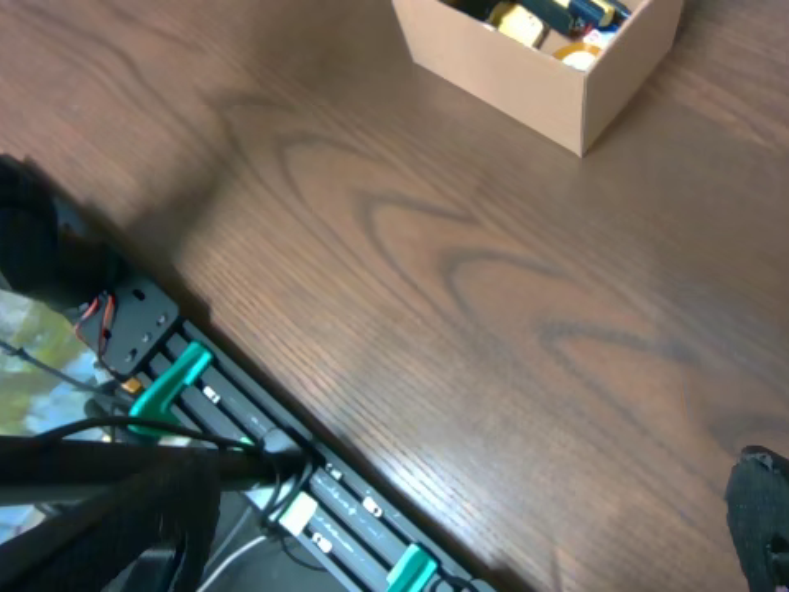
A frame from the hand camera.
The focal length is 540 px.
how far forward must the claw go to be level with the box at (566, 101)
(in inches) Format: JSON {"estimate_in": 13}
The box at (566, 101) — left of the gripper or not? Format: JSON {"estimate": false}
